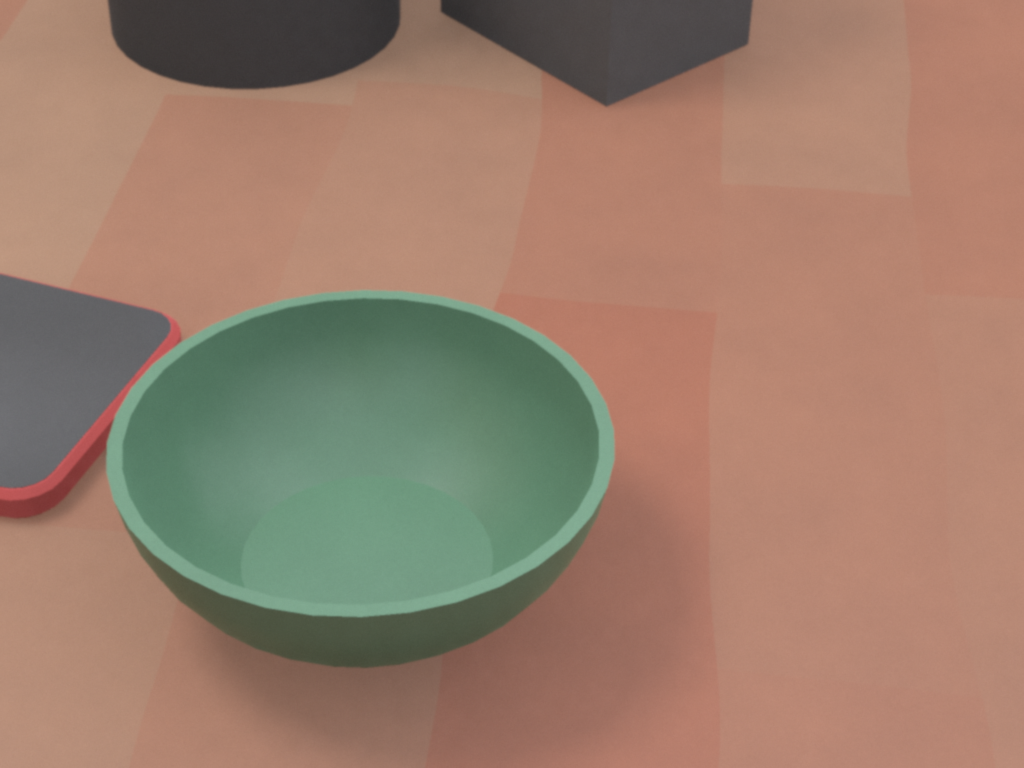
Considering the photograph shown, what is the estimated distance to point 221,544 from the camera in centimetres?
39.4

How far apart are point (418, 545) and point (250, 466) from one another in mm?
41

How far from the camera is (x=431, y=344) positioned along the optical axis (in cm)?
41.5

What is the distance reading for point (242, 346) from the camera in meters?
0.406

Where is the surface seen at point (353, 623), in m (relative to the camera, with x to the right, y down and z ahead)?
(-0.028, 0.042, 0.338)

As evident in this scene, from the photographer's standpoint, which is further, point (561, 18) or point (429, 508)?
point (561, 18)

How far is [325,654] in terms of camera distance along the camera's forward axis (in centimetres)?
34.8

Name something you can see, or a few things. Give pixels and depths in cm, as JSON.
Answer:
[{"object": "bowl", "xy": [361, 473], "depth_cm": 41.6}]

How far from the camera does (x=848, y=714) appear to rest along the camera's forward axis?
36.9 centimetres

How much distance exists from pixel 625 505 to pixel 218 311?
11.8cm

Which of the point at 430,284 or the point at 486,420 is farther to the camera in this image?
the point at 430,284

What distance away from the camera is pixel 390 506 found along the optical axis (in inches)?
16.07

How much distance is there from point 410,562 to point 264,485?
3.8cm

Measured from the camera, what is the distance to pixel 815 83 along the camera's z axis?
1.845ft

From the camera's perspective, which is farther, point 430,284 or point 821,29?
point 821,29

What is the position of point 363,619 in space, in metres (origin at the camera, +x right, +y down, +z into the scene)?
(-0.026, 0.041, 0.337)

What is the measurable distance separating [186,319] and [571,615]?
5.29 inches

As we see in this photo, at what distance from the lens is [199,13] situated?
540 mm
